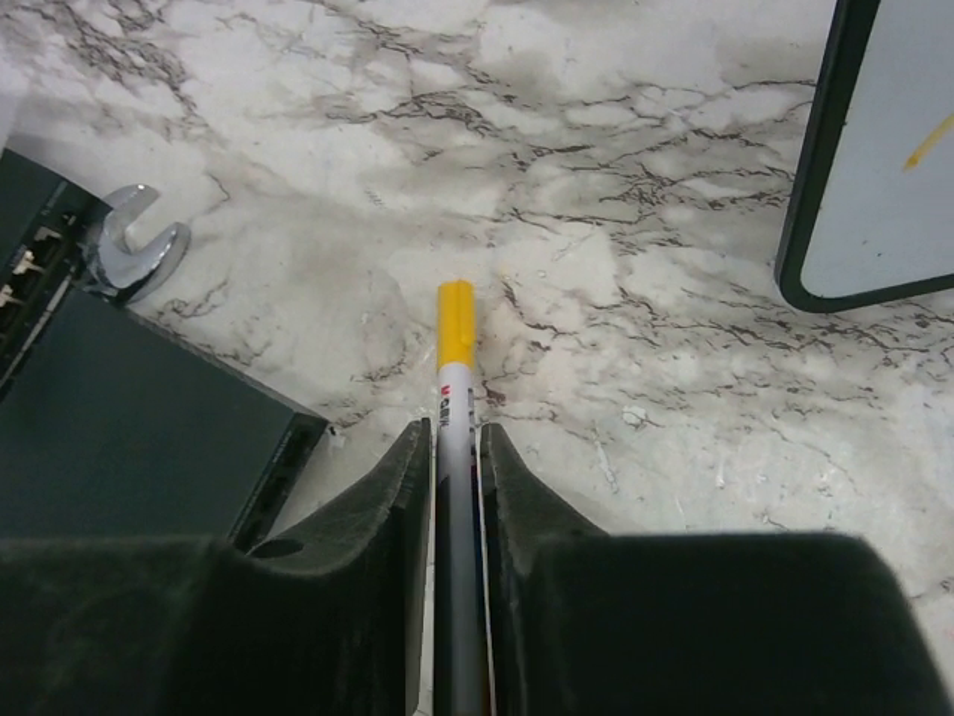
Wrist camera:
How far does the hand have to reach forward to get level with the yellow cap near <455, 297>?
5 centimetres.
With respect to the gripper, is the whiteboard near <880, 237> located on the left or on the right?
Confirmed: right.
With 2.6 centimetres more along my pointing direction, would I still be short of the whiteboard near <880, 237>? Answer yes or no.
Yes
